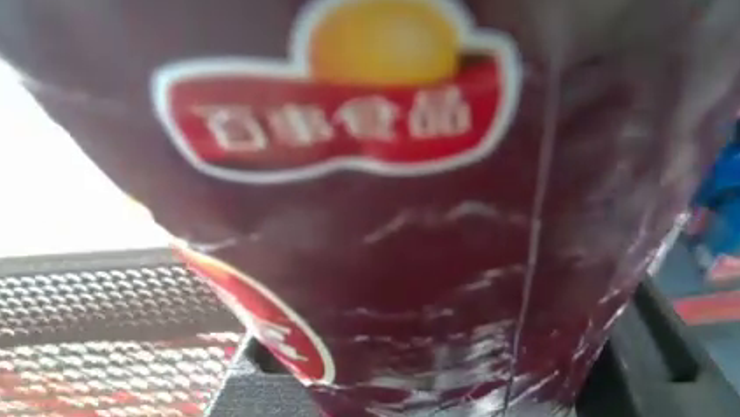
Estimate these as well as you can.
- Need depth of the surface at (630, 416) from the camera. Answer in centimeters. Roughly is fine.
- I'd estimate 7 centimeters.
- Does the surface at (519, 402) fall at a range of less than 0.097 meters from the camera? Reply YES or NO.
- YES
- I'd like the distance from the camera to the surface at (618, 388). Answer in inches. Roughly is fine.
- It's about 3 inches away.
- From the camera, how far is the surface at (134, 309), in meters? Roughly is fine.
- About 0.44 meters from the camera.
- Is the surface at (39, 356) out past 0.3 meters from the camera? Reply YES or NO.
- YES
